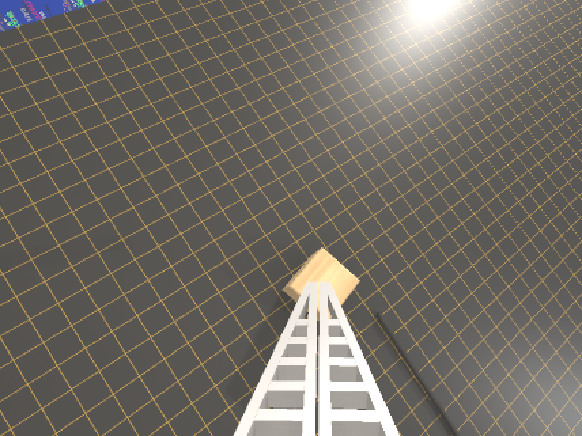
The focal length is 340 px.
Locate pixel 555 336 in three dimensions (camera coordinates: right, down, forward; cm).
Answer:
(20.9, 9.3, 24.8)

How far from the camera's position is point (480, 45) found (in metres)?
0.317

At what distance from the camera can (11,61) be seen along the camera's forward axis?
0.243 m

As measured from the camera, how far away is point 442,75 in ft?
0.982

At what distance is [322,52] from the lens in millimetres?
285

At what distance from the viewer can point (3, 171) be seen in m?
0.223

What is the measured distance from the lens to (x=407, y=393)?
0.726 ft

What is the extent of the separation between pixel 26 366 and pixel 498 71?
0.423 metres

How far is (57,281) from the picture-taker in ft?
0.693

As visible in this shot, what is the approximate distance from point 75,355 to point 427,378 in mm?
218

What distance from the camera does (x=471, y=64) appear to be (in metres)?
0.308

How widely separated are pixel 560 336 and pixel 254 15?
13.95 inches

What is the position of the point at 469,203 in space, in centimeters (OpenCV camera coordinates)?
(14.9, -1.2, 26.8)
